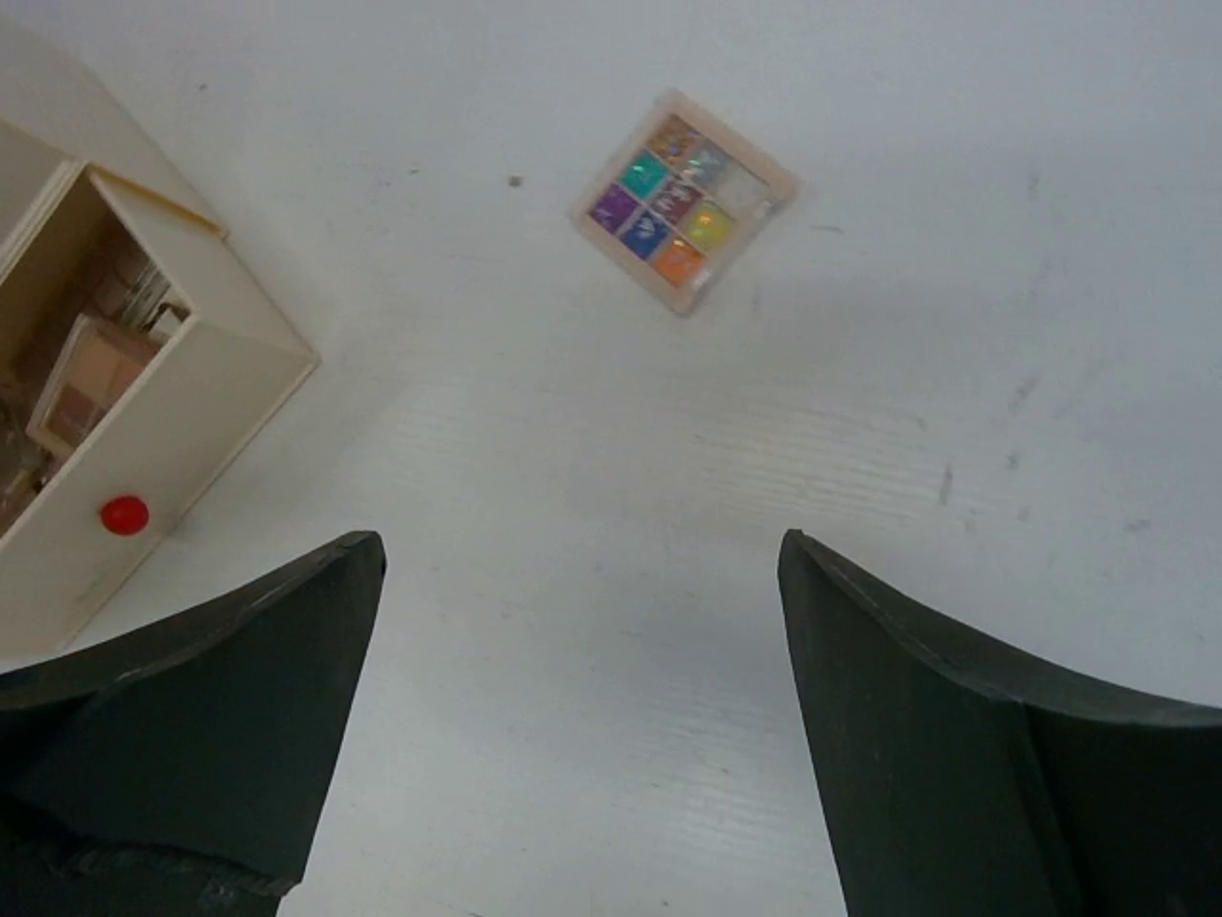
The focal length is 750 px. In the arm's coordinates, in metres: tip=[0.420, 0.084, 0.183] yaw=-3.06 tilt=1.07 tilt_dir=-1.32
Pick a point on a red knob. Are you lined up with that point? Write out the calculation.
Red knob: at (125, 516)
Where the gripper would land if lowered straight down: (716, 572)
Offset right in the image ≈ -0.270 m
Offset up in the image ≈ 0.025 m
Image right, in the arm's axes = (cos(yaw), sin(yaw)) = (cos(-3.06), sin(-3.06)) = (-0.997, -0.082)
Image up, in the arm's axes = (-sin(yaw), cos(yaw)) = (0.082, -0.997)
Move = offset right × image right + offset up × image up = -0.270 × (-0.997, -0.082) + 0.025 × (0.082, -0.997) = (0.271, -0.003) m
Goal = tip + move = (0.420, 0.084) + (0.271, -0.003) = (0.691, 0.081) m
Distance to move = √(0.271² + (-0.003)²) = 0.271 m
Lined up (within 0.02 m)? 0.271 ≥ 0.02, so no
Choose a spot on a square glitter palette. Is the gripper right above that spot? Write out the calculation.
Square glitter palette: at (690, 190)
Where the gripper would land if lowered straight down: (716, 572)
Offset right in the image ≈ -0.005 m
Offset up in the image ≈ 0.159 m
Image right, in the arm's axes = (cos(yaw), sin(yaw)) = (cos(-3.06), sin(-3.06)) = (-0.997, -0.082)
Image up, in the arm's axes = (-sin(yaw), cos(yaw)) = (0.082, -0.997)
Move = offset right × image right + offset up × image up = -0.005 × (-0.997, -0.082) + 0.159 × (0.082, -0.997) = (0.018, -0.158) m
Goal = tip + move = (0.420, 0.084) + (0.018, -0.158) = (0.438, -0.074) m
Distance to move = √(0.018² + (-0.158)²) = 0.159 m
Lined up (within 0.02 m)? 0.159 ≥ 0.02, so no
